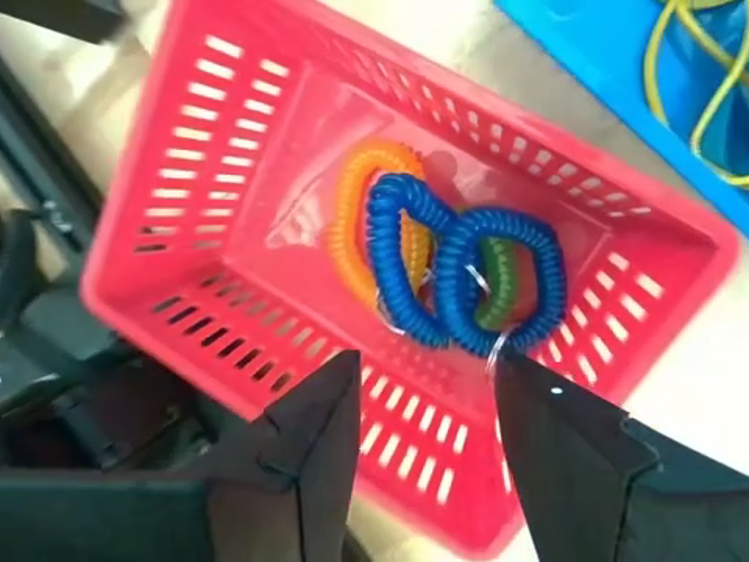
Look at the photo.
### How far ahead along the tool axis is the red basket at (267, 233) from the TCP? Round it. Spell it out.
Ten centimetres

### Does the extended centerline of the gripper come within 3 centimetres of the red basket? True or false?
False

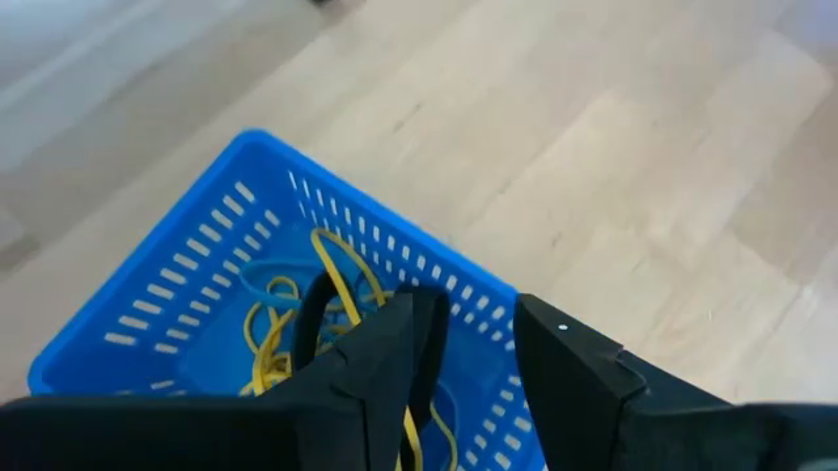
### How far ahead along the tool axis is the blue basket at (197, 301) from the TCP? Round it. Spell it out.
Six centimetres

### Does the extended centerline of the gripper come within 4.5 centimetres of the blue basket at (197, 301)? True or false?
False

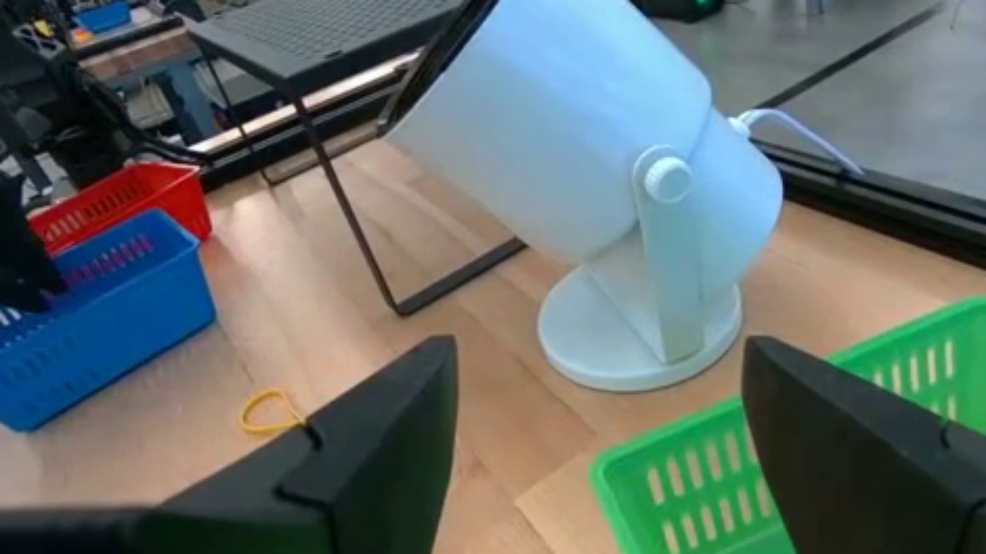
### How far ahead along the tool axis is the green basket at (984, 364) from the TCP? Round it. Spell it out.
Eleven centimetres

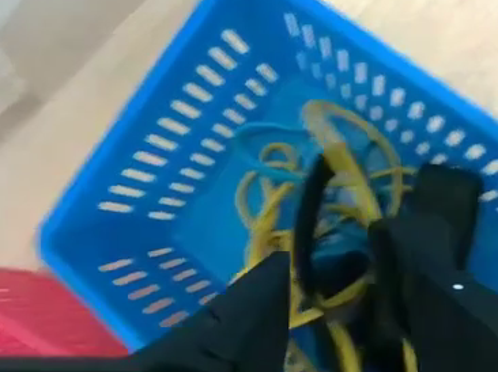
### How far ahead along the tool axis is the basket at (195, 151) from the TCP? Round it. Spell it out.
Seven centimetres

